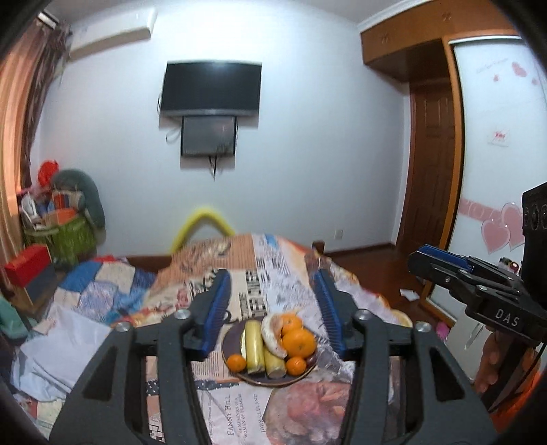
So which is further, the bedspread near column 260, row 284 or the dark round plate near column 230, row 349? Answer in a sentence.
Depth comparison of the bedspread near column 260, row 284 and the dark round plate near column 230, row 349: the farther is the bedspread.

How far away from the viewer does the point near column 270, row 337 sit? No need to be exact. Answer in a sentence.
The camera is separated from the point near column 270, row 337 by 0.34m.

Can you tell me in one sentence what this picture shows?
A gripper with two dark fingers is pointed at a plate of fruit on a patterned bedspread in a bedroom with pale walls.

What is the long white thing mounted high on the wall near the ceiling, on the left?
It looks like an air conditioner.

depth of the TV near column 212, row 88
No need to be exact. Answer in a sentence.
In this image, the depth of the TV near column 212, row 88 is roughly 1.24m.

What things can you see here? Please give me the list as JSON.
["black gripper fingers", "round plate", "orange fruits", "patterned bedspread", "wall-mounted screen", "air conditioner", "curtain", "wooden door", "pink heart decorations", "hand holding a black device"]

